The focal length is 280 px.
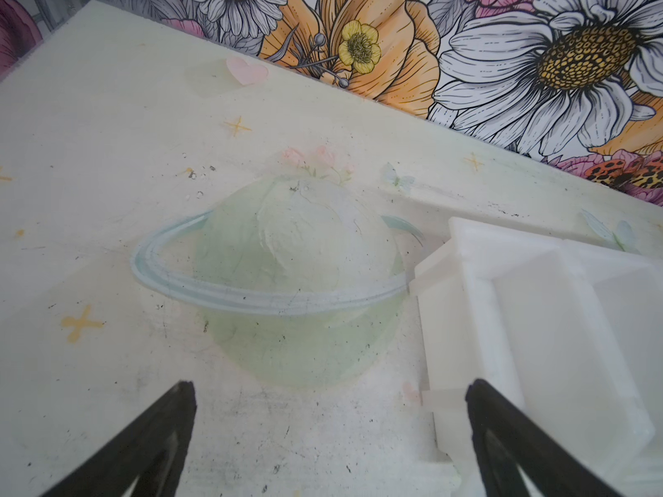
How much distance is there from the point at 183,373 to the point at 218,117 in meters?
0.238

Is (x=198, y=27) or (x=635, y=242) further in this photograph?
(x=635, y=242)

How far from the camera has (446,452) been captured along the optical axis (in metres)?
0.217

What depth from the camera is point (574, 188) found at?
1.461ft

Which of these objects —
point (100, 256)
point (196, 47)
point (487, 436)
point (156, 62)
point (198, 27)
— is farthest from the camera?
point (198, 27)

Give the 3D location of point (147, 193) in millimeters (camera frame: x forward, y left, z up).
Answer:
(239, 158, 44)

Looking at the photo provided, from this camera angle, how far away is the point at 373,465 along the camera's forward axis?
20.1cm

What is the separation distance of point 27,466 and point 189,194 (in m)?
0.186

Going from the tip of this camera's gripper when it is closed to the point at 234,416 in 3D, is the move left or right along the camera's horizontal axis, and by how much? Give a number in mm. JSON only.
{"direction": "left", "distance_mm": 66}

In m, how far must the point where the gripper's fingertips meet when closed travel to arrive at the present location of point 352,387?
0.135

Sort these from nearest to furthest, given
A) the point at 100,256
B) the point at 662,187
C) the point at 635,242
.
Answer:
the point at 100,256, the point at 635,242, the point at 662,187

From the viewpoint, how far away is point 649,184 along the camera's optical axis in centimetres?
49.8

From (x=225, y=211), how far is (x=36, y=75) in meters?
0.218

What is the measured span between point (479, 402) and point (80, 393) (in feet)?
0.722

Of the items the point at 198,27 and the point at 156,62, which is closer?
the point at 156,62

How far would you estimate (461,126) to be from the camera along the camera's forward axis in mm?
441

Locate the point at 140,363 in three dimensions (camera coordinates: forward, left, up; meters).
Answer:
(0.188, 0.127, -0.071)

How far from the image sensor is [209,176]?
263 millimetres

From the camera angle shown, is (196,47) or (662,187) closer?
(196,47)

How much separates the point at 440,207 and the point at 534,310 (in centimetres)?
13.9

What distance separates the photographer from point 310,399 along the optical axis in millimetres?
208

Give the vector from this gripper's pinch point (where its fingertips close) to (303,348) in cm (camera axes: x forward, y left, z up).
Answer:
(12.5, 2.3, -2.5)

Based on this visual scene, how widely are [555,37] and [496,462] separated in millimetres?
455

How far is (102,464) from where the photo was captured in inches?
2.53

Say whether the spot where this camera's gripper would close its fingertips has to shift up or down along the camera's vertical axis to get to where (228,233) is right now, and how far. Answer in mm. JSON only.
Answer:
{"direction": "up", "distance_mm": 61}

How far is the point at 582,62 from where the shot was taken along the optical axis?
0.351 m

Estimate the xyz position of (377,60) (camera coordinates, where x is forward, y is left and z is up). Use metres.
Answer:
(0.377, -0.064, 0.243)
